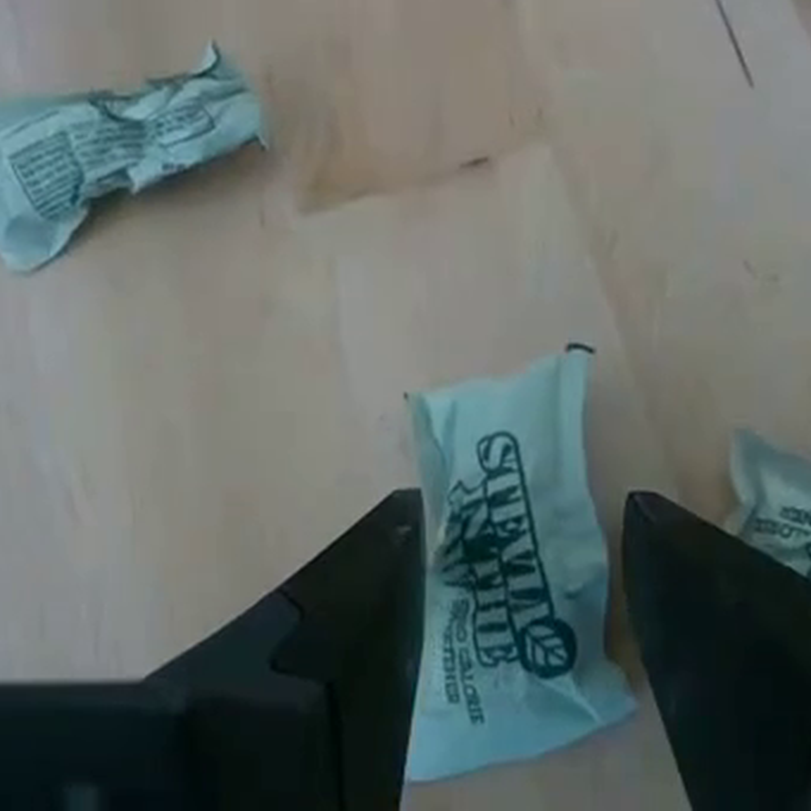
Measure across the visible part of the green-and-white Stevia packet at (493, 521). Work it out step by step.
Real size ≈ 5.1 cm
Edges: (476, 378), (522, 758)
Size in the image = √((522 − 476)² + (758 − 378)²) = 383 px
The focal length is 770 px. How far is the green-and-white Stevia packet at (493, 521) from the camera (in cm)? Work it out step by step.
Depth = focal length × real size / size in the image = 770 × 5.1 / 383 = 10.3 cm
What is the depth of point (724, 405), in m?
0.113
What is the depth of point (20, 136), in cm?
12.9
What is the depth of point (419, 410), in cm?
11.4
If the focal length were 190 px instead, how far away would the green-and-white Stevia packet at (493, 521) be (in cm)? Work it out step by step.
Depth = focal length × real size / size in the image = 190 × 5.1 / 383 = 2.5 cm
